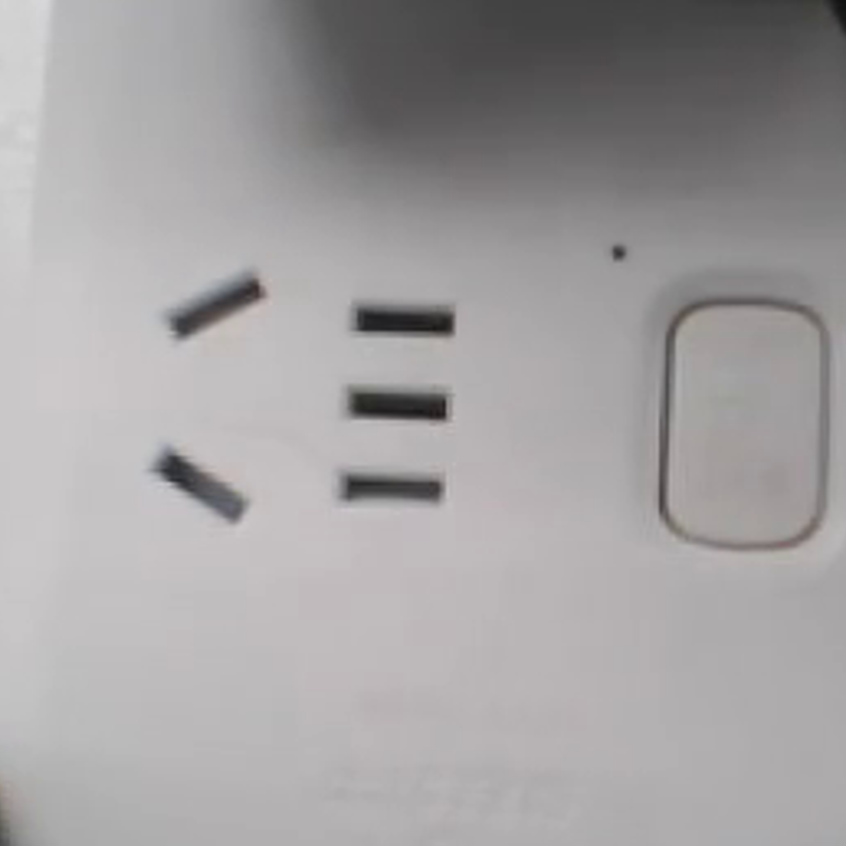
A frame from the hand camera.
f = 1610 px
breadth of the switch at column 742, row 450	0.011 metres
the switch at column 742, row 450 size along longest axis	0.017 metres
